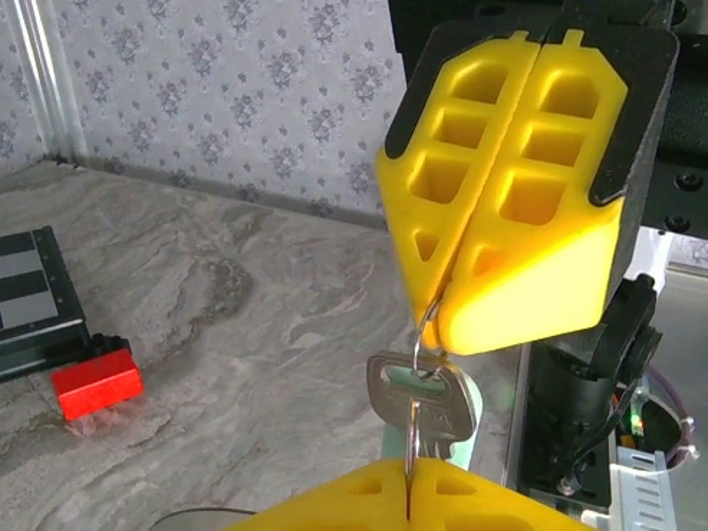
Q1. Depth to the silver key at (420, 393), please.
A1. 10 cm

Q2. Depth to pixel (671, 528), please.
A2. 39 cm

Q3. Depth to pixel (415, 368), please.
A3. 11 cm

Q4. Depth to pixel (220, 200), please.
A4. 78 cm

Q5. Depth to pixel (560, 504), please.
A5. 41 cm

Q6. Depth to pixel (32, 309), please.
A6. 51 cm

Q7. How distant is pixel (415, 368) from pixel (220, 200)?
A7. 71 cm

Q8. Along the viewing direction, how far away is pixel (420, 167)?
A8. 11 cm

